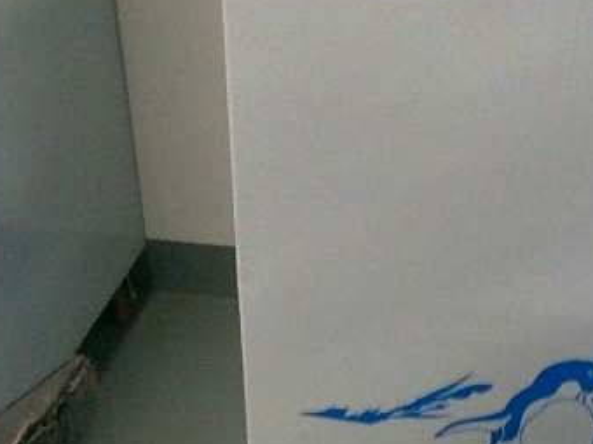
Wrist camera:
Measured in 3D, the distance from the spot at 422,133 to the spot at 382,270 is 8 centimeters.
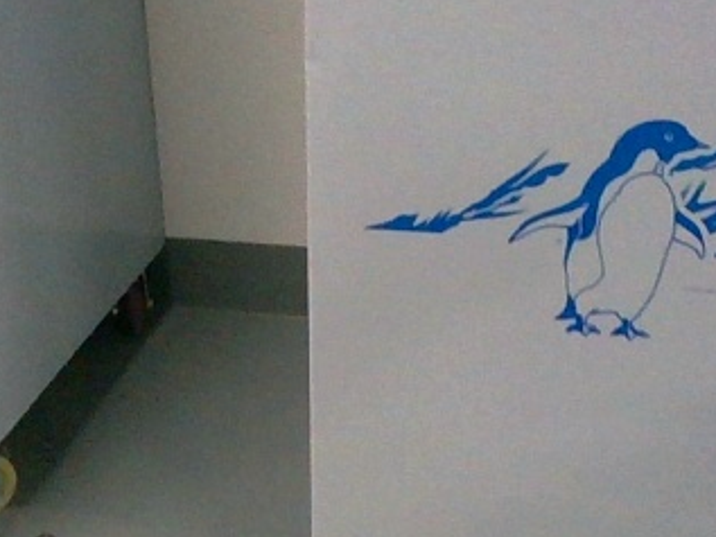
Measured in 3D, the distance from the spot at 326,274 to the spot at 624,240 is 16 centimeters.
